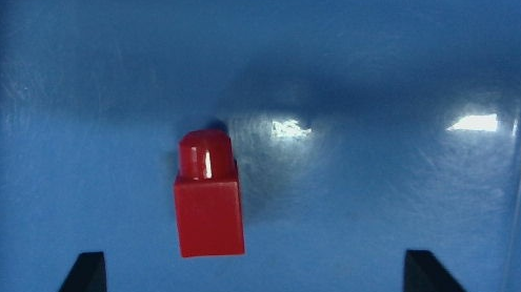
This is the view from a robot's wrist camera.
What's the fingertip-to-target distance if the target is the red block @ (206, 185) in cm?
roughly 6.5 cm
